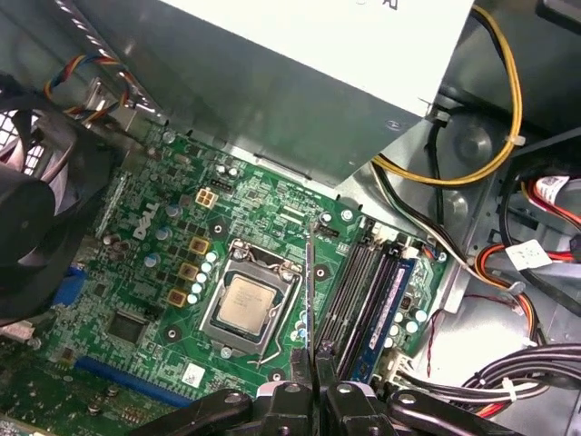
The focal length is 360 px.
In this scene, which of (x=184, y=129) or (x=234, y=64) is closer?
(x=234, y=64)

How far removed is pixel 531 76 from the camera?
207 mm

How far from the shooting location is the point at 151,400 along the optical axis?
0.717 ft

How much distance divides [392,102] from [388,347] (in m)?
0.180

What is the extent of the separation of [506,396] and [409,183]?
14.4 centimetres

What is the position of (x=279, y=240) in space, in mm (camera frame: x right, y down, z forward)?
(-7, 12, 245)

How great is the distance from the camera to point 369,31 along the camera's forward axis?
0.353 ft

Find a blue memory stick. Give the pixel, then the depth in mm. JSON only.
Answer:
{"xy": [386, 304], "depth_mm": 227}

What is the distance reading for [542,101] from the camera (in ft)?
0.737

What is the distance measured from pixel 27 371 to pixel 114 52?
17.5 cm

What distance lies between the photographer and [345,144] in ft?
0.522

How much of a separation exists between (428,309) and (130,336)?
20.4 cm

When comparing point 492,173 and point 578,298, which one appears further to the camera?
point 492,173

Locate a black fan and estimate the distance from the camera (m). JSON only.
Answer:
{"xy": [36, 209], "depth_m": 0.144}

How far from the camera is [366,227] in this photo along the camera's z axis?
9.55 inches

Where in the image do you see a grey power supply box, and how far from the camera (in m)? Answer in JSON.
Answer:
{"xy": [300, 64], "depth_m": 0.107}

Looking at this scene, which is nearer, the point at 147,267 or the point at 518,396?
the point at 518,396

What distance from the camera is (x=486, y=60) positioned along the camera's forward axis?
212mm

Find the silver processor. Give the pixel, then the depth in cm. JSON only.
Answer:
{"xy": [246, 304], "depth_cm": 23.5}

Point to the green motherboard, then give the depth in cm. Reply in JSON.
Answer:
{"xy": [155, 273], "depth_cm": 23.8}

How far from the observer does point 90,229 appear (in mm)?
236

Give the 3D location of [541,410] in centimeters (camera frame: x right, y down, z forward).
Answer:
(19.2, 14.3, 27.1)
